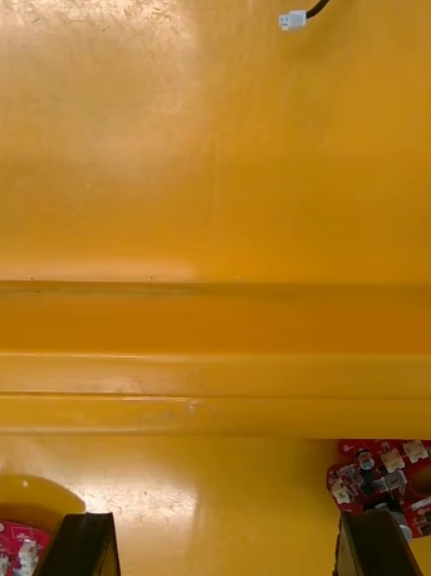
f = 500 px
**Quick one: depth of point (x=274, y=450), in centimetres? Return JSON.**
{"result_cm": 23.5}

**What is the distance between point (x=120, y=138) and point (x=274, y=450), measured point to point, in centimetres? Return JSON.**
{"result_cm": 15.7}

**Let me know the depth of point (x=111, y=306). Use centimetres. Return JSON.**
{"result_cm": 19.3}

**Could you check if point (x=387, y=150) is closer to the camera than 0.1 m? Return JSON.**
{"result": false}

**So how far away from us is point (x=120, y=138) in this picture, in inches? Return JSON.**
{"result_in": 7.9}

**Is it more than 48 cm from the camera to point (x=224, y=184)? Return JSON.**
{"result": false}

